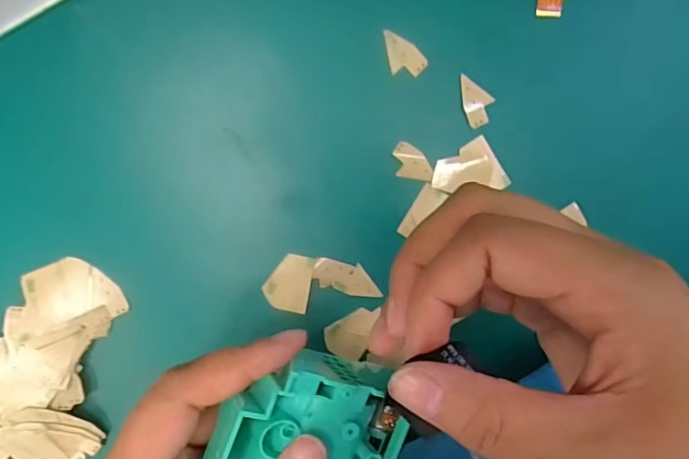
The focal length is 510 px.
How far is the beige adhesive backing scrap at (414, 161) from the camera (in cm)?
26.0
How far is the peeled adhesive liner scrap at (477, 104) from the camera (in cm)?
25.8
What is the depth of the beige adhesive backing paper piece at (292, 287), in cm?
26.6
